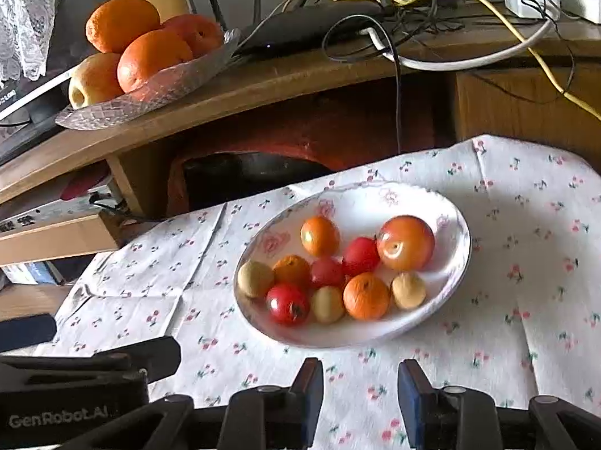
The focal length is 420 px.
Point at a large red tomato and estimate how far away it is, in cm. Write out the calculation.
Pixel: (404, 239)
Edge pixels: (377, 243), (434, 243)
Apparent span = 434 - 377 = 57 px
Physical span ≈ 4.2 cm
Distance from the camera = focal length * physical span / apparent span = 420 * 4.2 / 57 = 30.9 cm
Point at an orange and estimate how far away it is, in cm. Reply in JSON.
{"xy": [117, 22], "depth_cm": 36.8}
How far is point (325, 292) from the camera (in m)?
0.297
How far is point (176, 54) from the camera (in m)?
0.363
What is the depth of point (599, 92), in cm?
34.6
